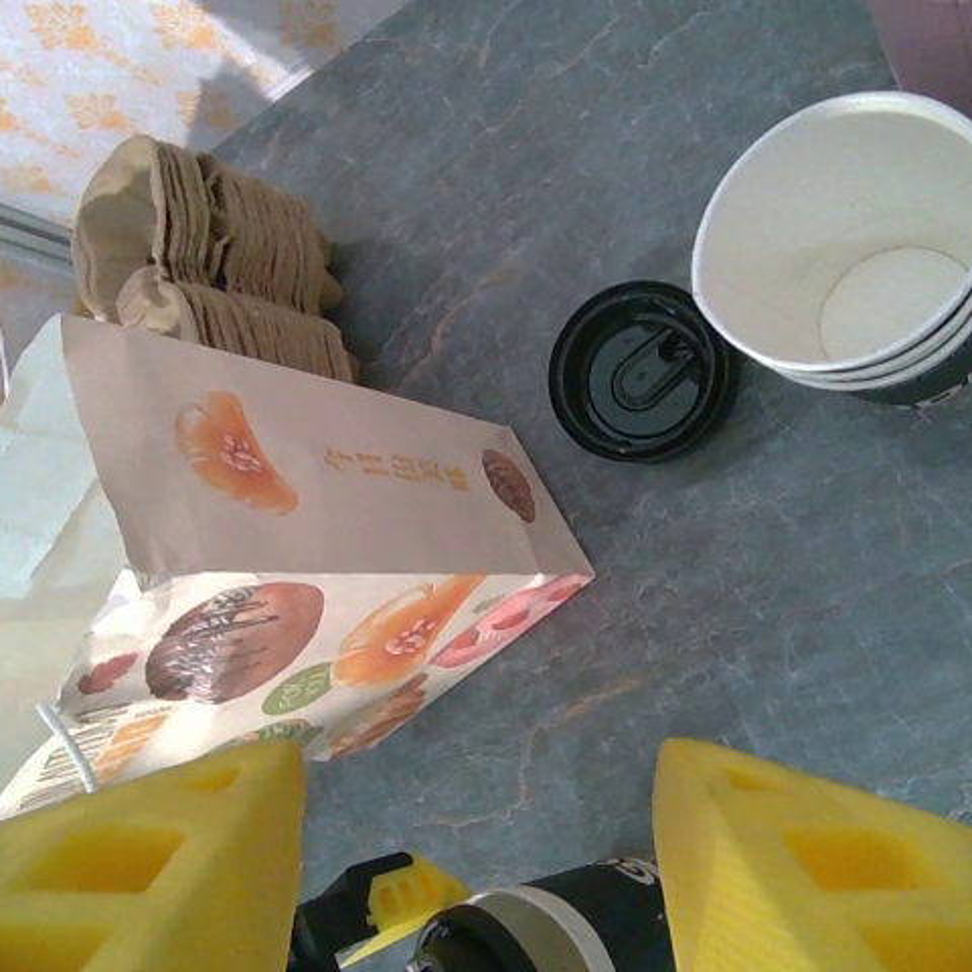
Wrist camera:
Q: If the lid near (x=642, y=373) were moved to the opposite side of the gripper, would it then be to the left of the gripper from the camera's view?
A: Yes
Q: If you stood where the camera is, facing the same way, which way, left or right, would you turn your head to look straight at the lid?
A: Right
